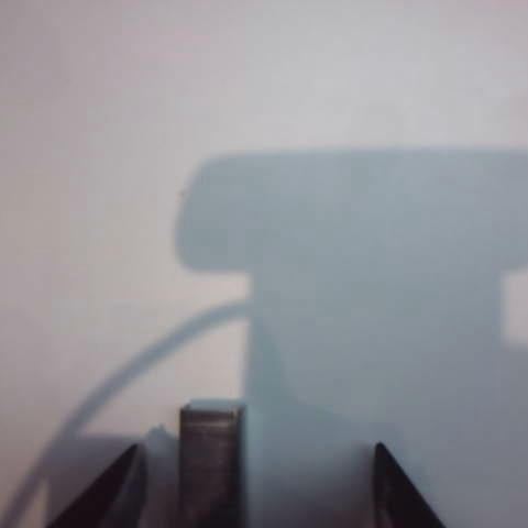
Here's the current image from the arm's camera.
Which horizontal and vertical shift centers the end effector on the staples? Measure in centimeters. 0.9 centimeters left; 0.2 centimeters down
I'd like the distance from the camera to the staples. Measure in centimeters. about 9.6 centimeters
